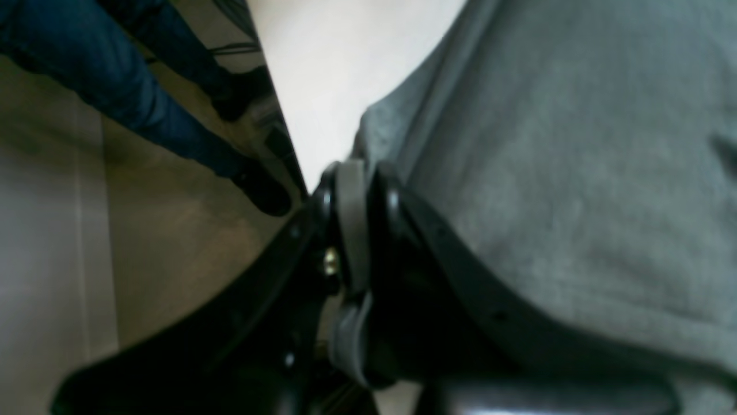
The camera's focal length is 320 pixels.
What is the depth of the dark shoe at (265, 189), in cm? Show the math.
True size ≈ 9.3 cm
Edge pixels: (252, 201), (275, 180)
Size in pixels = √((275 − 252)² + (201 − 180)²) = 31 px
Depth = focal length × true size ÷ size in pixels = 320 × 9.3 ÷ 31 = 96.0 cm
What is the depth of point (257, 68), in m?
1.043
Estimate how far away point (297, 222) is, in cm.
8.7
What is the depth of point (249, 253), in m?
0.961
